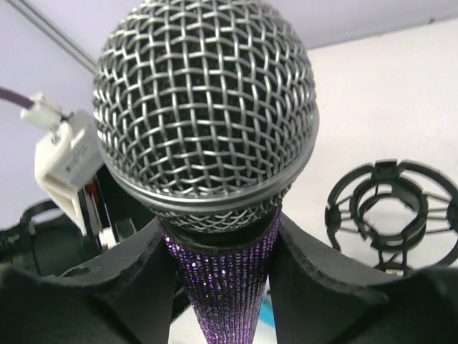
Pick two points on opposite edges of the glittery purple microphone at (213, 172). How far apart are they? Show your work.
Actual span ≈ 4.7 cm
Opposite edges: (111, 172), (300, 172)
Span in pixels = 300 - 111 = 189 px
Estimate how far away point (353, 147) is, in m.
0.478
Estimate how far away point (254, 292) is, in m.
0.126
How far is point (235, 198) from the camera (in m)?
0.073
